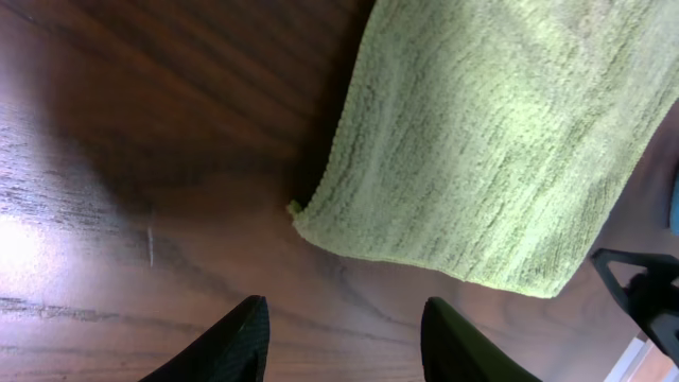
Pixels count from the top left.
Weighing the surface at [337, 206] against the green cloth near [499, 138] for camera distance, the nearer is the surface at [337, 206].
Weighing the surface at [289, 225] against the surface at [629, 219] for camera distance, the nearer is the surface at [289, 225].
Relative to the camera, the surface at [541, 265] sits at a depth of 27.3 cm.
